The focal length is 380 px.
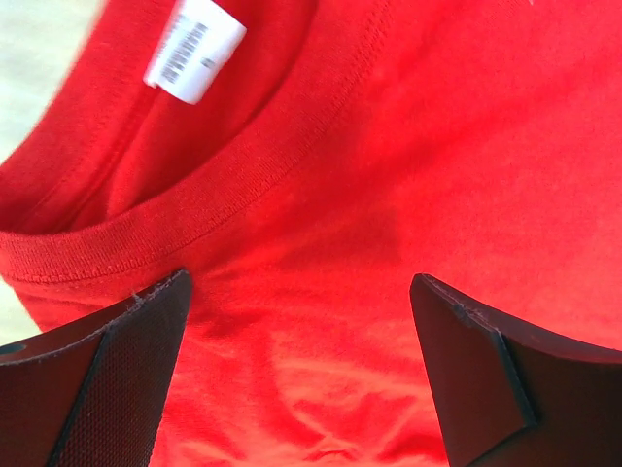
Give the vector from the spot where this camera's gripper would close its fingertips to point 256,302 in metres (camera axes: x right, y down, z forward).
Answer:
(-0.019, 0.009, 0.006)

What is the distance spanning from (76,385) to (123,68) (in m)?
0.095

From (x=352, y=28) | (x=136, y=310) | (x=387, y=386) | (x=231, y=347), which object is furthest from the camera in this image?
(x=387, y=386)

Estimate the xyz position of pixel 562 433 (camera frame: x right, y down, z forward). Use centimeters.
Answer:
(4.3, 3.4, 6.5)

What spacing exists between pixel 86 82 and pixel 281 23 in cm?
6.5

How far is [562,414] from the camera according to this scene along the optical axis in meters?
0.063

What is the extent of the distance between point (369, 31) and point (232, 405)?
0.165m

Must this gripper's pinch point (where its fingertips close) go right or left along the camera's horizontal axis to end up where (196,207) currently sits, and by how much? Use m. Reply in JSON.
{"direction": "left", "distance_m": 0.038}

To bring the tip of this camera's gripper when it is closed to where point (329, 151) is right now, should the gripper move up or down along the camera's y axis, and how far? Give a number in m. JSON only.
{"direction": "up", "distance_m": 0.049}

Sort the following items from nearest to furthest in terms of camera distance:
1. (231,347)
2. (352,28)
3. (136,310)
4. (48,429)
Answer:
1. (48,429)
2. (136,310)
3. (352,28)
4. (231,347)

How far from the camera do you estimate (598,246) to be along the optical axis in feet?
0.570

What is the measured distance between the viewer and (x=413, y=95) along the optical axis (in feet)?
0.456

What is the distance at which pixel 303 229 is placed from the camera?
5.85 inches

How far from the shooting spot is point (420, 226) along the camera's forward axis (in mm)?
156

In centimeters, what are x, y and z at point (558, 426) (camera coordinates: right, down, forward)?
(4.3, 3.3, 6.5)

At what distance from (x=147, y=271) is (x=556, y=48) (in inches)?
6.72

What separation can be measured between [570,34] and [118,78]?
15.8cm

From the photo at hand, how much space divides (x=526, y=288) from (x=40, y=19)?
0.211 meters

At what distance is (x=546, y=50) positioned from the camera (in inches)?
5.43

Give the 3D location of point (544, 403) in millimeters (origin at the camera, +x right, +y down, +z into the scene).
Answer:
(42, 30, 68)

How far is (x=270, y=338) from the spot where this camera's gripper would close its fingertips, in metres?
0.032

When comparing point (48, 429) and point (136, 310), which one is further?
point (136, 310)

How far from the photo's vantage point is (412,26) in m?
0.129

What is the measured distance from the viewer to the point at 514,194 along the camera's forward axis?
0.518 ft

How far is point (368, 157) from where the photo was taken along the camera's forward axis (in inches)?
5.65

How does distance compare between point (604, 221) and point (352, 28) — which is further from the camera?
point (604, 221)

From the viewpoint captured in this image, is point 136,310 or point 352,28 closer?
point 136,310
